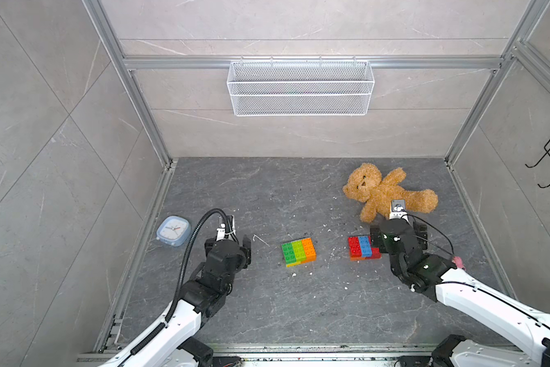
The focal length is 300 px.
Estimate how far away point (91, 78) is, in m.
0.816
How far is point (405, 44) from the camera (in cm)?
90.7
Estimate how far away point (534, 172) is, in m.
0.858
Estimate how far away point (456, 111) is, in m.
1.098
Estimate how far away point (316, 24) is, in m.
0.859
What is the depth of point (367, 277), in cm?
91.2
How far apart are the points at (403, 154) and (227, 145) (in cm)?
73.1
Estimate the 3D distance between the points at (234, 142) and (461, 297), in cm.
91.4
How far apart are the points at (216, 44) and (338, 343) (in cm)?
92.7
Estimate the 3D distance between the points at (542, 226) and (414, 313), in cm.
43.1
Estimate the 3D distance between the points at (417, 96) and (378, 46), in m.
0.250
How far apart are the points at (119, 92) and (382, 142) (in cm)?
95.6
